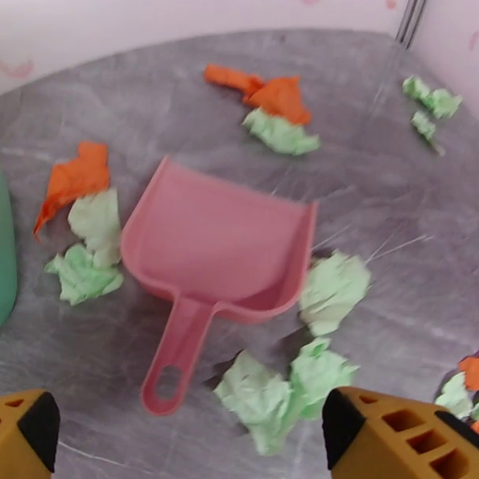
Q: Right or left: which way to slide the gripper toward the pink dustpan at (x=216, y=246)?
(A) right
(B) left
A: (A) right
Q: i need the depth for the pink dustpan
(A) 0.12 m
(B) 0.27 m
A: (B) 0.27 m
